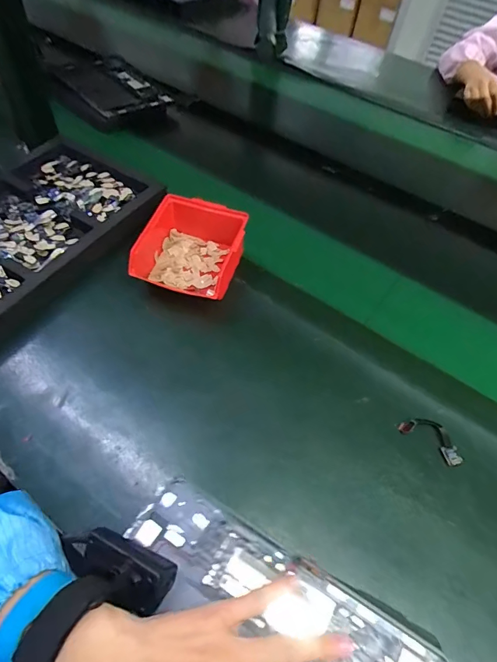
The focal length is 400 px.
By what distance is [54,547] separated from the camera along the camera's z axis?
0.297 m

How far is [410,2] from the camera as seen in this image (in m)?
1.950

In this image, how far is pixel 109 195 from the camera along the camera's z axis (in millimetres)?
625

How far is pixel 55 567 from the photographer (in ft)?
0.930

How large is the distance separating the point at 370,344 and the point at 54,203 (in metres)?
0.506

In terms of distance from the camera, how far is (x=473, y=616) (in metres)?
0.353

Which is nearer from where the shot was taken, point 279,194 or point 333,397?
point 333,397

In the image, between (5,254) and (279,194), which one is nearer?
(5,254)

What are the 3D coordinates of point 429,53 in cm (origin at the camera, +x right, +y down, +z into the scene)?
(95.8, -147.2, 210.5)

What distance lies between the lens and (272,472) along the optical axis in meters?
0.409

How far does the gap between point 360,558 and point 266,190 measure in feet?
3.349

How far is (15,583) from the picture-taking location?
26.0cm

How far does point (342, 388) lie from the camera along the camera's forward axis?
47.3 centimetres

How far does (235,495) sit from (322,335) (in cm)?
22.4

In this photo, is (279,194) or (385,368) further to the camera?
(279,194)

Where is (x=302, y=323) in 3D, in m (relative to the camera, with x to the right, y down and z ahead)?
(0.070, -0.009, 0.514)

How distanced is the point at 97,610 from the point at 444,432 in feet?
1.244

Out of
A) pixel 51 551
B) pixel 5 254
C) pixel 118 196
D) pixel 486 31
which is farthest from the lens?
pixel 486 31

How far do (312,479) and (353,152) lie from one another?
1.113 metres

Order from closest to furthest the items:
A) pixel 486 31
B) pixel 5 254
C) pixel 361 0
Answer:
pixel 5 254, pixel 486 31, pixel 361 0

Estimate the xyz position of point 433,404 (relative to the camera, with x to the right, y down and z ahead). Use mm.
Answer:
(219, 87, 470)

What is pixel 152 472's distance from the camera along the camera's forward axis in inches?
15.81

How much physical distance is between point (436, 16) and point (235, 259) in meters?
2.223
